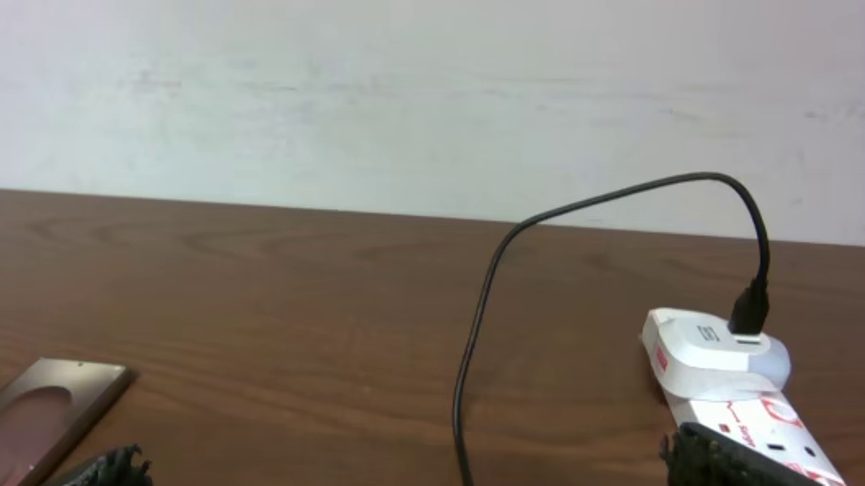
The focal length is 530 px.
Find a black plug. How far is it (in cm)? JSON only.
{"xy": [752, 303], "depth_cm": 30.9}
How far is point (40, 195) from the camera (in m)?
0.69
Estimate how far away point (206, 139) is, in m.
0.62
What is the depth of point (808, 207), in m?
0.55
